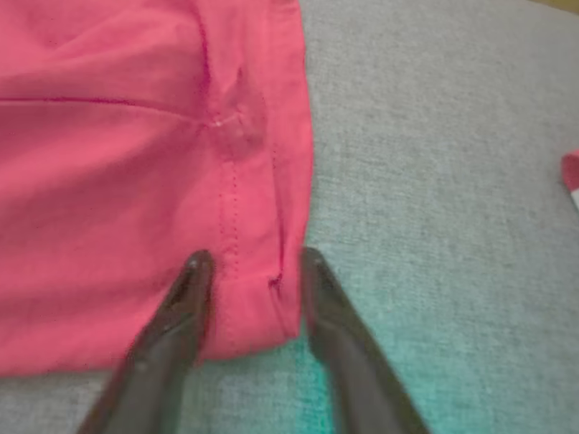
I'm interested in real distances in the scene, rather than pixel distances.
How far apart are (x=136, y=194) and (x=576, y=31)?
0.886ft

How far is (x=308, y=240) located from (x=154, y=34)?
0.264ft

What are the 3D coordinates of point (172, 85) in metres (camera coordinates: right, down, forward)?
(-0.036, -0.041, 0.107)

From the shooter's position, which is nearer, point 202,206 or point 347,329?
point 347,329

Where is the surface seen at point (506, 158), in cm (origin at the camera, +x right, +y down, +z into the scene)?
(8.3, -2.2, 14.5)

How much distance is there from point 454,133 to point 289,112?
65mm

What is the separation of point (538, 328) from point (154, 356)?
0.377 ft

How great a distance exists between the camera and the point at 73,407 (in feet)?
0.26

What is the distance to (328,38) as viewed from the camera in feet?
0.51

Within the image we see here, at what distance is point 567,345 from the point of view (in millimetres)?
116

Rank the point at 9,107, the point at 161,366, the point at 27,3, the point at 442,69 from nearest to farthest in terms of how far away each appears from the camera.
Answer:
the point at 161,366
the point at 9,107
the point at 27,3
the point at 442,69

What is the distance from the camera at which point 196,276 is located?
9.1 cm

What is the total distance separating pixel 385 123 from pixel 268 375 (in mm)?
99

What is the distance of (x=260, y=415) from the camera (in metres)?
0.09

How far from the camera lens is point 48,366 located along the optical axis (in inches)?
3.21

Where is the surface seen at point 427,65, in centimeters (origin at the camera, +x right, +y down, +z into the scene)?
(5.9, -6.6, 16.3)

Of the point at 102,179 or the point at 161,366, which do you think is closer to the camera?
the point at 161,366

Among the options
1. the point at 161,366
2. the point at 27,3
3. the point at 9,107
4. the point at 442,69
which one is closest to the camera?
the point at 161,366

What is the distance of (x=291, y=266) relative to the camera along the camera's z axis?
0.11m

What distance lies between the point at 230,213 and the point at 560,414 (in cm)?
11.3

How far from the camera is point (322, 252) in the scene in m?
0.11

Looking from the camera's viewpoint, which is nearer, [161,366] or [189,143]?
[161,366]

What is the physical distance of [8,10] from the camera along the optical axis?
120 millimetres
